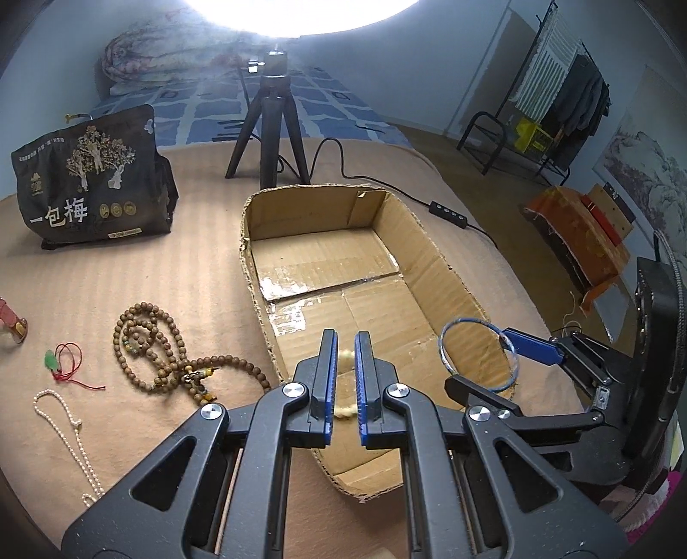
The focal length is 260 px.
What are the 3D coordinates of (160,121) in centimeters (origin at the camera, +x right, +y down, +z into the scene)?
(-42.2, -34.4, 42.1)

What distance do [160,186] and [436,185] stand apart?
18.49 inches

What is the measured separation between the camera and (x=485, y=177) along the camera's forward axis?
150.7 cm

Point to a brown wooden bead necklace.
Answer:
(163, 348)

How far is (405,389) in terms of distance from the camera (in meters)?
0.078

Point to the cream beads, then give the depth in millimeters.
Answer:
(346, 355), 220 millimeters

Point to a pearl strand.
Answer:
(65,426)

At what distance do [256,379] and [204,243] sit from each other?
6.20 inches

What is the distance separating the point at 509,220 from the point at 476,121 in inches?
35.85

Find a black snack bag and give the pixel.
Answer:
(90,181)

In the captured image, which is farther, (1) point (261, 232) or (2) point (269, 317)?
(1) point (261, 232)

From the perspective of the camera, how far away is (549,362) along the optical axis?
0.487ft

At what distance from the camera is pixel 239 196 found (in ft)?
1.047

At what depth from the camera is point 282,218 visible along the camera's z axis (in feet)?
0.886

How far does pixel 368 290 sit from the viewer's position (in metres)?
0.273

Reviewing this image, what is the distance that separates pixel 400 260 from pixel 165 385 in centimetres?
26.8

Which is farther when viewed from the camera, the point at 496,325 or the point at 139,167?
the point at 496,325

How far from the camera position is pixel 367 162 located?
457 mm

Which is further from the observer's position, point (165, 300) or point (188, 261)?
point (188, 261)

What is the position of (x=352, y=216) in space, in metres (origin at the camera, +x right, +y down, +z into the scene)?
(0.009, -0.066, 0.309)

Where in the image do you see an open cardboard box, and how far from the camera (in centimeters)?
(430, 258), 26.1 centimeters

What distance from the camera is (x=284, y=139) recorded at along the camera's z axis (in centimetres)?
44.3
